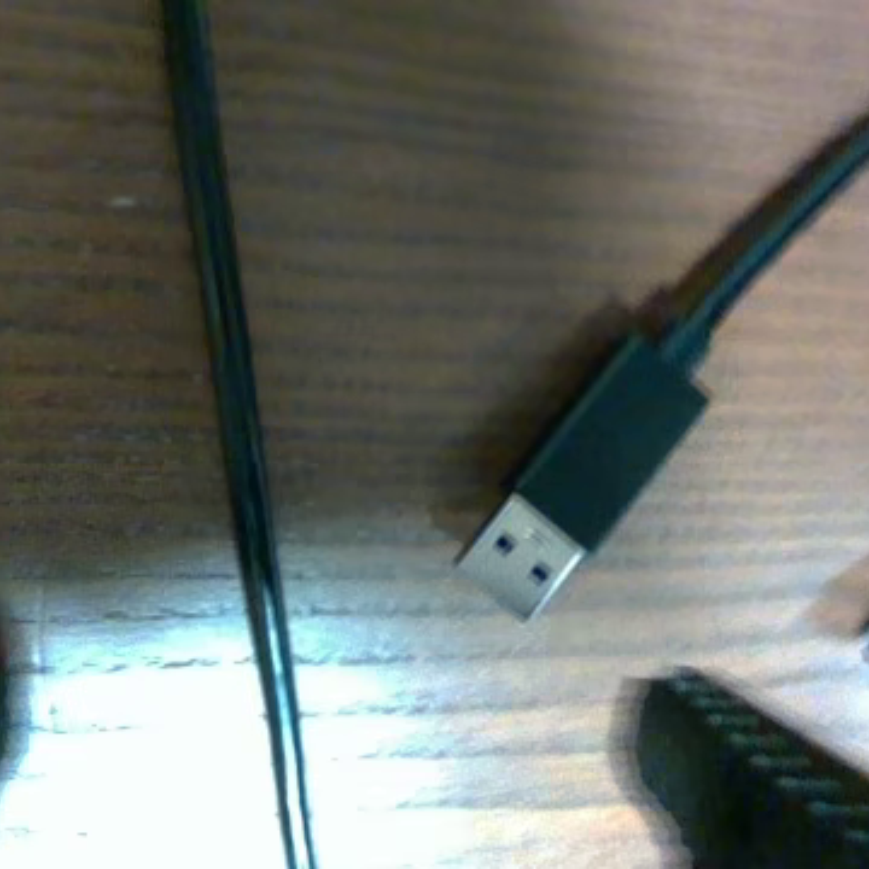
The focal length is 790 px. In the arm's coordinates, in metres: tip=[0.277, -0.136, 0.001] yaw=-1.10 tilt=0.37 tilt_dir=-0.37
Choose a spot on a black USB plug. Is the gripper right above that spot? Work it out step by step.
Black USB plug: pixel (638, 409)
Going straight down, the gripper lands at: (292, 663)
Gap right in the picture: about 0.045 m
Gap up in the picture: about 0.035 m
Picture right, in the arm's axes = (cos(yaw), sin(yaw)) = (cos(-1.10), sin(-1.10)) = (0.454, -0.891)
Picture up, in the arm's axes = (-sin(yaw), cos(yaw)) = (0.891, 0.454)
Move = gap right * picture right + gap up * picture up = 0.045 * (0.454, -0.891) + 0.035 * (0.891, 0.454) = (0.052, -0.024) m
New position = tip + move = (0.277, -0.136) + (0.052, -0.024) = (0.329, -0.160) m
Length of the move = sqrt(0.052^2 + (-0.024)^2) = 0.057 m
Lined up (within 0.02 m)? 0.057 >= 0.02, so no
